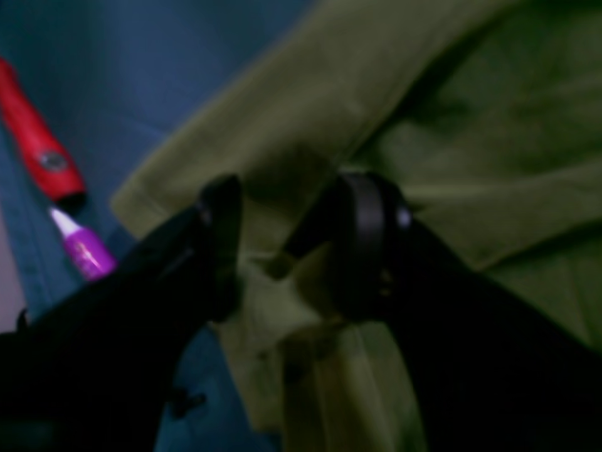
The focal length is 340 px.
Q1. Next, the distance between the point at (x=562, y=260) and the point at (x=468, y=100). Give it in millimetres. Format: JSON
A1. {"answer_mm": 59}

Q2. Could you tell me how far apart the point at (x=433, y=140) and the point at (x=554, y=62) really are (millimetres)? Format: JSON
A2. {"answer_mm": 42}

Q3. Estimate the distance between the camera and the point at (x=472, y=57). Give it in millimetres. Format: JSON
A3. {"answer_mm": 108}

Q4. Depth to the point at (x=433, y=140), please. Give it in millimetres. Format: JSON
A4. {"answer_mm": 115}

Q5. How far off is the point at (x=562, y=260) from whoever took this picture (millimetres)? Format: JSON
A5. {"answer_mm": 106}

Q6. Measure the point at (x=421, y=117) to the point at (x=50, y=94), straight line. Give it in millimetres. Format: JSON
A6. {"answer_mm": 187}

Q7. 250 mm — is the point at (x=554, y=62) closer than that to the camera? Format: JSON
A7. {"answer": true}

Q8. Tell me how far into the scene the point at (x=50, y=94) sits, measured from the camera. Give it in millimetres. Format: JSON
A8. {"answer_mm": 178}

